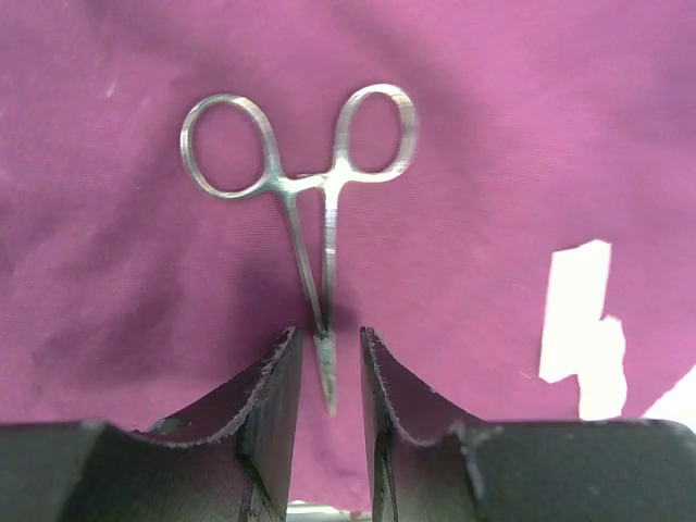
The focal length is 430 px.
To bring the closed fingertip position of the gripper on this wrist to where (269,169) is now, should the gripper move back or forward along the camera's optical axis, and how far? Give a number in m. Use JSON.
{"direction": "back", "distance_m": 0.028}

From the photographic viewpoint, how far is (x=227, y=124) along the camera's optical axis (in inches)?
4.40

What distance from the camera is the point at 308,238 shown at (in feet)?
0.44

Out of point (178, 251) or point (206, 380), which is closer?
point (178, 251)

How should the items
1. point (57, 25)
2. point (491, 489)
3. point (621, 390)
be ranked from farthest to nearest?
1. point (621, 390)
2. point (57, 25)
3. point (491, 489)

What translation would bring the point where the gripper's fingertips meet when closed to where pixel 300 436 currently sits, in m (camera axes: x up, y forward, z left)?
(-0.046, 0.025, 0.014)

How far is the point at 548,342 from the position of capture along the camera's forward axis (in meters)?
0.20

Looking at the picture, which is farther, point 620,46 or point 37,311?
point 620,46

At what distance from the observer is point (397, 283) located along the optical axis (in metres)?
0.15

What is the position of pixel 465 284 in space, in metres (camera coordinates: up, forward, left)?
(-0.008, 0.164, -0.043)

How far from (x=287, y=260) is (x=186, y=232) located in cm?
3.2

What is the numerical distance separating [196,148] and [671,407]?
32.0 cm

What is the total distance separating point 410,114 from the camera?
0.13 meters

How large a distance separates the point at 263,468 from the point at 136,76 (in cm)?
9.3

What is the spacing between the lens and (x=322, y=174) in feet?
0.41

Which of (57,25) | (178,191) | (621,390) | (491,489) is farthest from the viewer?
(621,390)

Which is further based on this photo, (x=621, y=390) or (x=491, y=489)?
(x=621, y=390)

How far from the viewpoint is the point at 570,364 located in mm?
211

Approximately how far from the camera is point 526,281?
174mm

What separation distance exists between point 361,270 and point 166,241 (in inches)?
2.45

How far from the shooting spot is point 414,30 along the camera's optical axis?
0.12 m

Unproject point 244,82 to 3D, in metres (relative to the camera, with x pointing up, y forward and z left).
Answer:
(0.047, 0.108, 0.029)

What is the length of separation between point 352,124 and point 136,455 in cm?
10.3

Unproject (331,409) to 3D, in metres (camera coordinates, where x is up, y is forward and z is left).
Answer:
(-0.059, 0.172, 0.010)

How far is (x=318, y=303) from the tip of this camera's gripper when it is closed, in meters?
0.01

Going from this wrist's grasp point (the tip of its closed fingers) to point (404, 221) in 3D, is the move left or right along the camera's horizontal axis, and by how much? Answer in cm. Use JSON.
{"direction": "right", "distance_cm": 2.5}

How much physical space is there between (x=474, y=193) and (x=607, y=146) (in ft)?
0.18
